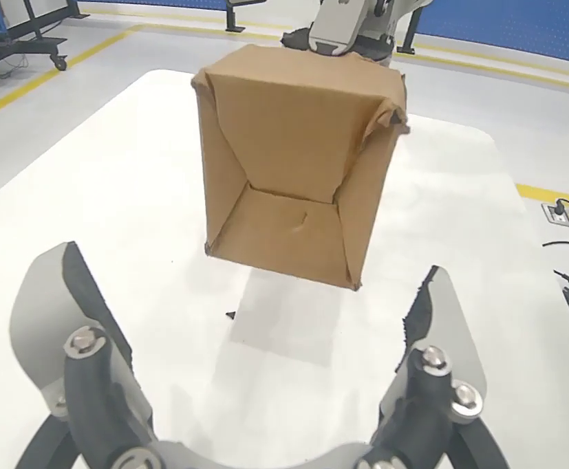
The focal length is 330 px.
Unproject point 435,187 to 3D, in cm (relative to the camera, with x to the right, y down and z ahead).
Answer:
(19.1, -5.9, 43.1)

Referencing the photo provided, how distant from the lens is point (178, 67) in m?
2.212

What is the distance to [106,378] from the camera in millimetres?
68

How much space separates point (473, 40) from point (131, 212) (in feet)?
10.774

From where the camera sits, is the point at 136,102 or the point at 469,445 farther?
the point at 136,102

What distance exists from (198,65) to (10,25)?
62.09 inches

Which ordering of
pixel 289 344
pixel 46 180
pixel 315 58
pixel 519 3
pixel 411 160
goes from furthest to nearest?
pixel 519 3 → pixel 411 160 → pixel 46 180 → pixel 289 344 → pixel 315 58

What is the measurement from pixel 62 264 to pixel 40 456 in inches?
1.93

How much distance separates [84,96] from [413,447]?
2.274 meters

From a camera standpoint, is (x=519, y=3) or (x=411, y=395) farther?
(x=519, y=3)

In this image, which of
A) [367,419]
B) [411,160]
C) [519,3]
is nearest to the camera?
[367,419]

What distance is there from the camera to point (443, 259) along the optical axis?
341 mm

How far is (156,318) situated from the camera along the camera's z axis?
0.252m

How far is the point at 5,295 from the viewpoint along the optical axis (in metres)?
0.247

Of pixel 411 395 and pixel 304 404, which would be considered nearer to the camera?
pixel 411 395

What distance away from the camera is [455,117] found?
2.016m

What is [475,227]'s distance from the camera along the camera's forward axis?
385 mm

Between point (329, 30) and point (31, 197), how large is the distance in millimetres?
340

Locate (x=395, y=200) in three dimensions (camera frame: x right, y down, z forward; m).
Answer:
(0.131, -0.040, 0.400)

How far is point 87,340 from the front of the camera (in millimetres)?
74

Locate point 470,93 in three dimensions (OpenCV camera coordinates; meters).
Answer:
(1.258, -0.949, 2.312)

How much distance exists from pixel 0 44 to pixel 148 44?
38.53 inches

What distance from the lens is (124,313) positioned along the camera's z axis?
0.251 meters
